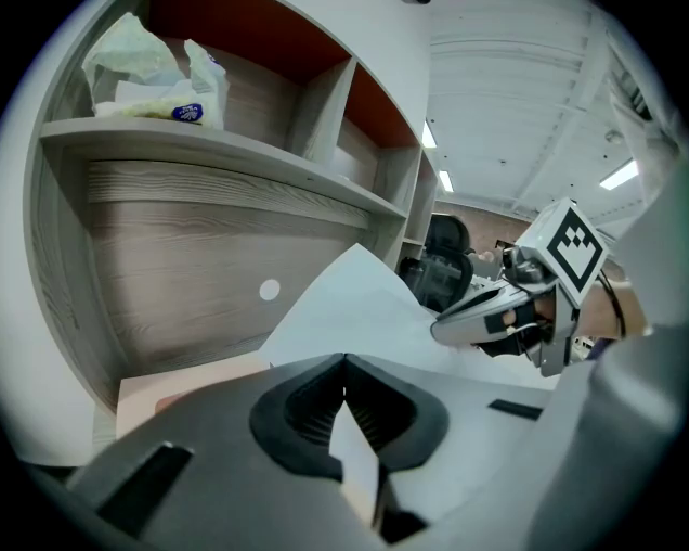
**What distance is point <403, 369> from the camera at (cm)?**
About 8.1 centimetres

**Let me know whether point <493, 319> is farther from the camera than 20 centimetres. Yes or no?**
No

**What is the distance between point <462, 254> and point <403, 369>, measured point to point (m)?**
About 0.705 metres

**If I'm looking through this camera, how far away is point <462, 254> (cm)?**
About 59.8 centimetres

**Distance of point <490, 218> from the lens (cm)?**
About 355.9 centimetres

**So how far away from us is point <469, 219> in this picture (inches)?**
About 154.4 inches

